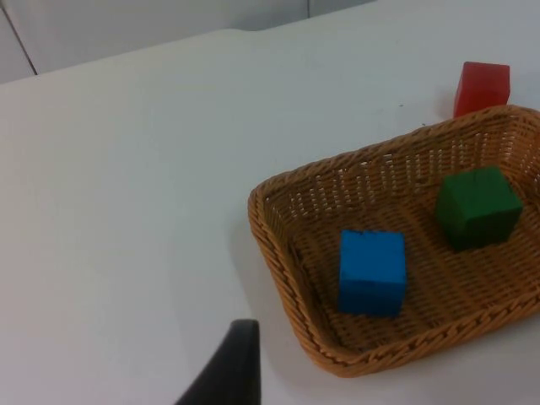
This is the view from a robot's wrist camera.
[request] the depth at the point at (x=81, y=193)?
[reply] approx. 21.7 inches
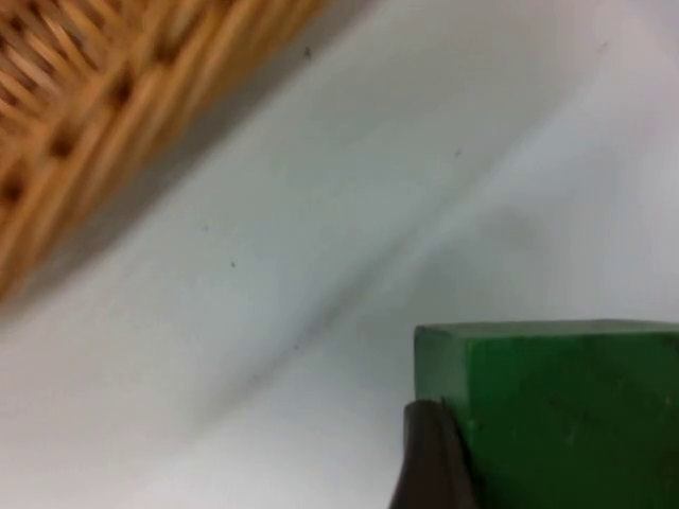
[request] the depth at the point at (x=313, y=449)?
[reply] approx. 6.4 inches
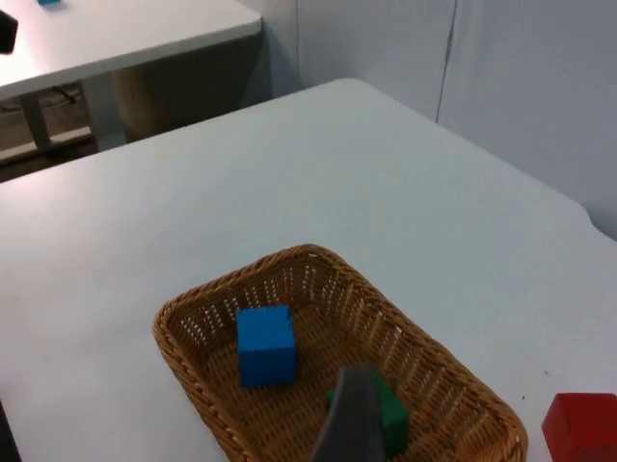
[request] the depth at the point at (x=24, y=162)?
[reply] approx. 89.8 inches
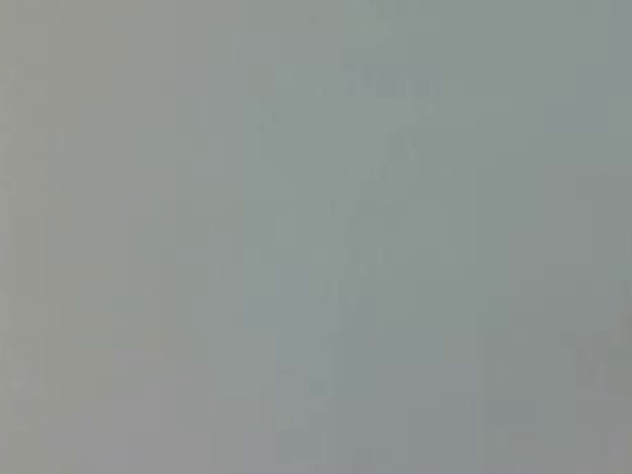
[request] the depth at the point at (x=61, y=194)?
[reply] approx. 20.0 inches
